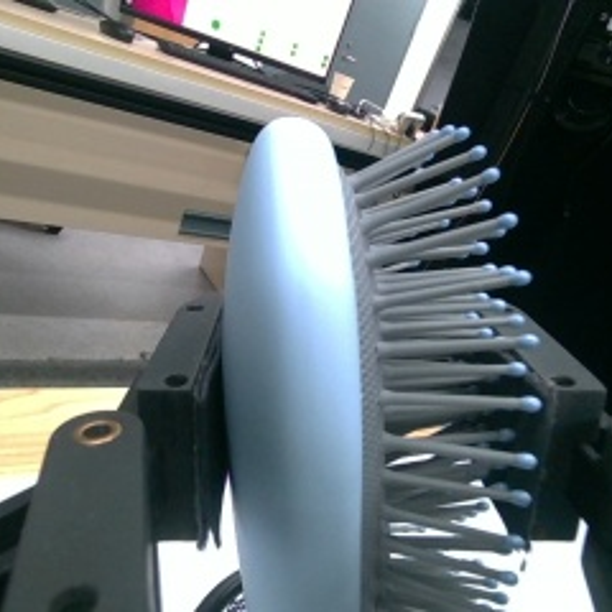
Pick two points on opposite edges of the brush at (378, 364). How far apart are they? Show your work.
Actual size ~ 4.6 cm
Edge pixels: (225, 364), (521, 364)
Size in the image = 521 - 225 = 296 px
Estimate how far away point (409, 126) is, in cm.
160.2
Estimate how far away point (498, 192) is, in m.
1.33
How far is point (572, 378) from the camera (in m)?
0.08
